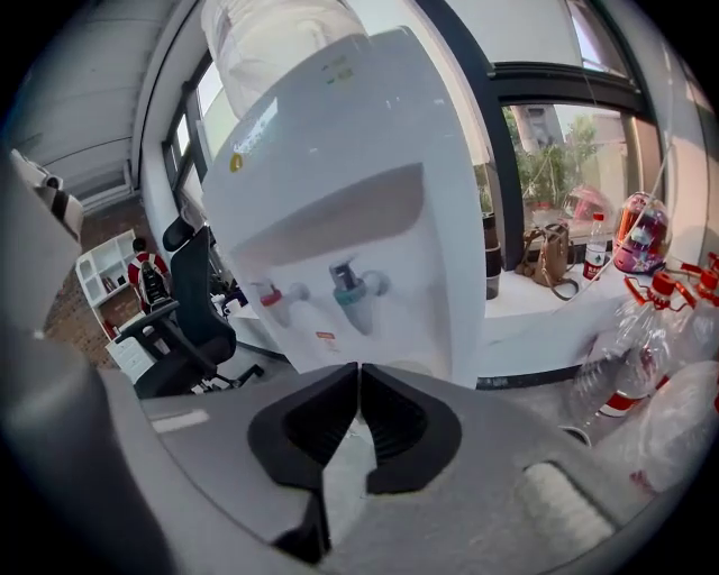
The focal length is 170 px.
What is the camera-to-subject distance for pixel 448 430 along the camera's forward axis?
4.1cm

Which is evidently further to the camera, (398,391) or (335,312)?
(335,312)

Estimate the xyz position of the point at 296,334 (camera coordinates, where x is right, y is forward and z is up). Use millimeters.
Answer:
(-98, 254, -79)

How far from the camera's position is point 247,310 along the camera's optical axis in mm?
1145

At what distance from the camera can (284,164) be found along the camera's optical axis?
0.325 ft

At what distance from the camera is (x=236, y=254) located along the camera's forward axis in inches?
7.36

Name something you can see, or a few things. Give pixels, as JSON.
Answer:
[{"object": "sill", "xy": [526, 319]}]

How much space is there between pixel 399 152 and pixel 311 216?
0.076 m

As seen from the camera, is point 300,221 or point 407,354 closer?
point 300,221

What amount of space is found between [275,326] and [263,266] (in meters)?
0.108

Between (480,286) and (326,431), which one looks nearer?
(326,431)

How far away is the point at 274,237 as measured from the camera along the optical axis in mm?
150

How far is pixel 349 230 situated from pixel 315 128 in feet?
0.248

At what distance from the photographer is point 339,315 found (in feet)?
0.671

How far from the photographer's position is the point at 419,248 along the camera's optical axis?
5.07 inches

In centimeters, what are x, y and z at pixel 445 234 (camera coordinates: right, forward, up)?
(5.1, 9.1, 2.9)

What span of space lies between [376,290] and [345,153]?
118 mm

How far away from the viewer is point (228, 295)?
1.294 metres
